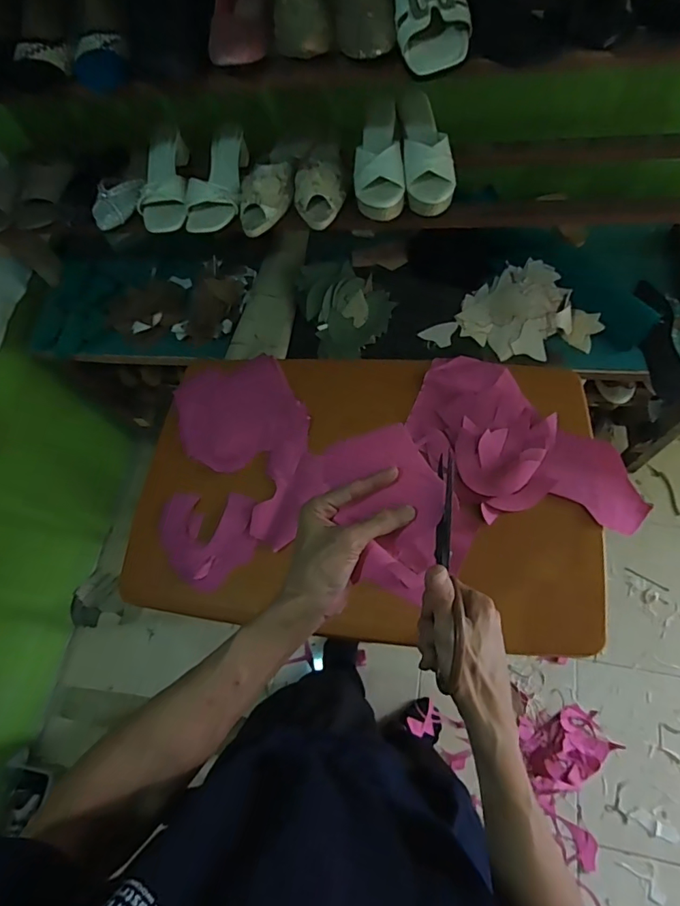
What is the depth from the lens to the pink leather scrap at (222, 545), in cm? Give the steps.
Opposite edges: (160, 541), (256, 541)
True span across the line of sight ~ 15.6 cm
Span in the image = 256 - 160 = 96 px
Focal length ~ 480 px
Depth = focal length * true span / span in the image = 480 * 15.6 / 96 = 78.0 cm
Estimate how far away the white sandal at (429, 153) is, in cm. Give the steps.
Opposite edges: (421, 90), (434, 216)
True span across the line of sight ~ 21.3 cm
Span in the image = sqrt((434 - 421)**2 + (216 - 90)**2) = 127 px
Depth = focal length * true span / span in the image = 480 * 21.3 / 127 = 80.5 cm
